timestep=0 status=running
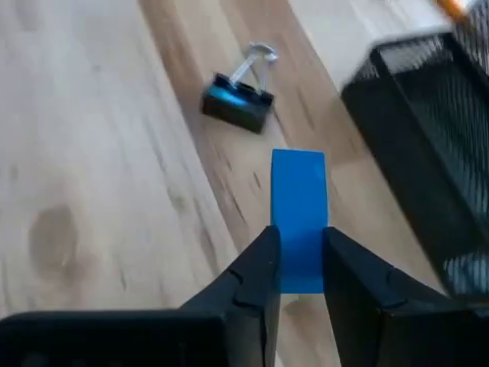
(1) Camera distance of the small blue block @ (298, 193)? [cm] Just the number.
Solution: 10.9
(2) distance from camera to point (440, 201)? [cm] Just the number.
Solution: 14.0
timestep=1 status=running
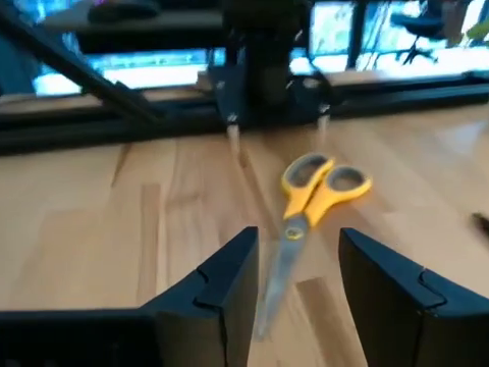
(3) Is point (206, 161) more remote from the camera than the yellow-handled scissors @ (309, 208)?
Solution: yes
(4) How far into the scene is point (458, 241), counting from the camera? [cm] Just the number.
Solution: 23.1
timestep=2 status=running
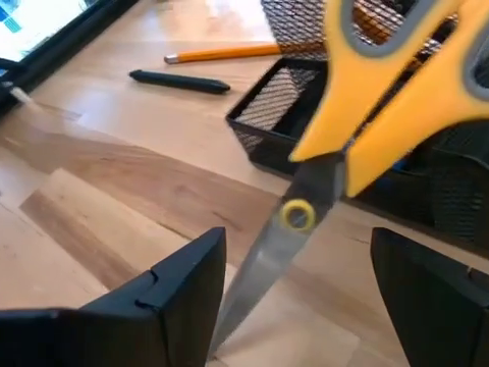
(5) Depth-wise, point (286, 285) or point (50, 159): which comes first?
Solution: point (286, 285)
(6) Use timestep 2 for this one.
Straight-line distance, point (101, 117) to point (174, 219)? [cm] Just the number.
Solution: 18.0
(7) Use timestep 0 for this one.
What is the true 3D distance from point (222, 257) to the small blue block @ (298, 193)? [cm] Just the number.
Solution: 5.0
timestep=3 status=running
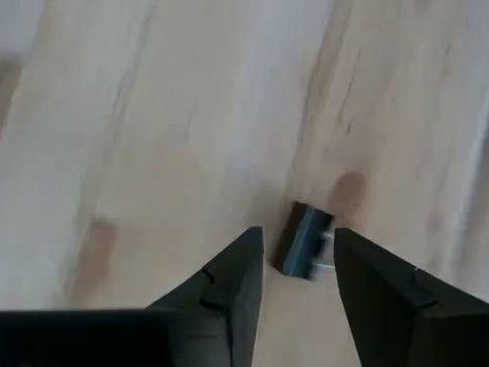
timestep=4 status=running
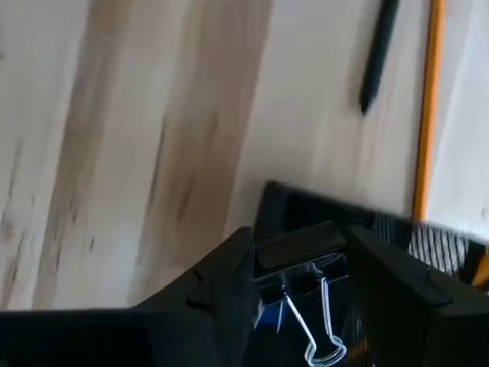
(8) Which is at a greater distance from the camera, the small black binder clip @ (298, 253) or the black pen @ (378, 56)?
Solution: black pen
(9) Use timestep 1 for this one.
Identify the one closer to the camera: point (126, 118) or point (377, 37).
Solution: point (126, 118)
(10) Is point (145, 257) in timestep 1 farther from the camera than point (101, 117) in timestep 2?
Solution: no
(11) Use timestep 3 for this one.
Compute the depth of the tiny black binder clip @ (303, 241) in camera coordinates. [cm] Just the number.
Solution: 15.1
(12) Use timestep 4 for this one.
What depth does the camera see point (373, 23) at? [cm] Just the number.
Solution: 19.2
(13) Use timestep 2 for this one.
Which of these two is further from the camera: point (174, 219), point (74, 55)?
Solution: point (74, 55)
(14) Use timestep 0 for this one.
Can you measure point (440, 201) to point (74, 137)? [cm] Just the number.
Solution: 16.4
